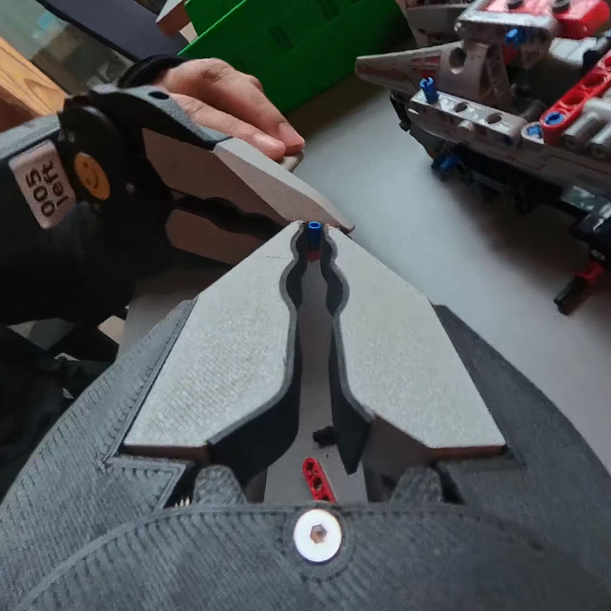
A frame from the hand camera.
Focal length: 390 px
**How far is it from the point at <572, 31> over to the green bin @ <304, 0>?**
25.5 cm.

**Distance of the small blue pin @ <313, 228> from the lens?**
13.4 cm.

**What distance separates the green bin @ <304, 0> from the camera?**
28.6 cm.

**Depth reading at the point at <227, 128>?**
17.6 cm.

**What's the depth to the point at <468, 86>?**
13.9 cm.

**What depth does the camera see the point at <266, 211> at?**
15.9 cm.

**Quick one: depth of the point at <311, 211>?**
15.5 cm.

